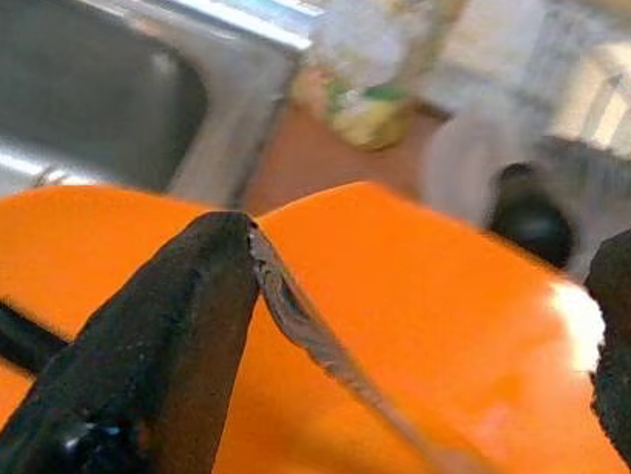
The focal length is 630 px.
Please tell me the depth of the surface at (401, 434) as seen from the camera. [millimetres]
Answer:
It's 227 millimetres away.
What distance is the surface at (522, 423) from the camera at? [millimetres]
Answer:
It's about 225 millimetres away.
depth from camera for the surface at (315, 101)
[millimetres]
Answer:
Roughly 413 millimetres from the viewpoint.
Estimate the camera's range to the surface at (153, 351). [millimetres]
Answer:
Its depth is about 68 millimetres.
